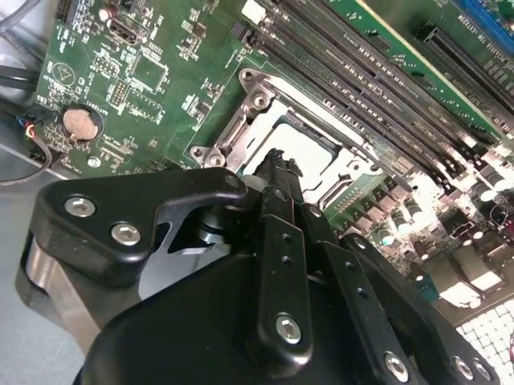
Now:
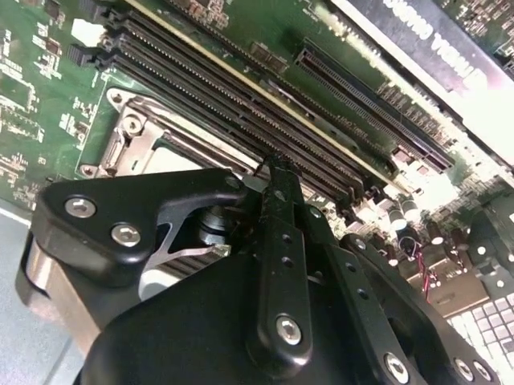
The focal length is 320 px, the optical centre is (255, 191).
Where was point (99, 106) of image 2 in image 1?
[226, 86]
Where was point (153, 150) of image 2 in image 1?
[273, 127]
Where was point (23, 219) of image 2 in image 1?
hidden
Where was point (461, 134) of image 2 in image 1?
out of view
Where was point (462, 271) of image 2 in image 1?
out of view
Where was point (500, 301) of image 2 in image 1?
out of view
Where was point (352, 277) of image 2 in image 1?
on the gripper
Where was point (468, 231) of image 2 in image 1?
out of view
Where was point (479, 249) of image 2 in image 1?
out of view
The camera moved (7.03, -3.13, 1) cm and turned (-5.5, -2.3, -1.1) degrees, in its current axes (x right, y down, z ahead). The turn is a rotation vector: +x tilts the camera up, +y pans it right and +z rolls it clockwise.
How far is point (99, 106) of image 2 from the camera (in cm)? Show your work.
Same point in image 1: (226, 86)
Lens distortion: small
Without the rotation = (226, 86) rotated by (5.5, 2.3, 1.1) degrees = (240, 51)
Parallax in x = 240 - 99 = 141 px
Pixels from centre = 240 - 255 = -15 px
Depth = (focal length * move right - pixels from centre * move ahead) / parallax = (320 * 7.03 - (-15) * 1) / 141 = (2249.6 - (-15)) / 141 = 2264.6 / 141 = 16.1 cm
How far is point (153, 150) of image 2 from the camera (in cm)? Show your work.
Same point in image 1: (273, 127)
Lens distortion: small
Without the rotation = (273, 127) rotated by (5.5, 2.3, 1.1) degrees = (288, 95)
Parallax in x = 288 - 153 = 135 px
Pixels from centre = 288 - 255 = 33 px
Depth = (focal length * move right - pixels from centre * move ahead) / parallax = (320 * 7.03 - 33 * 1) / 135 = (2249.6 - 33) / 135 = 2216.6 / 135 = 16.4 cm
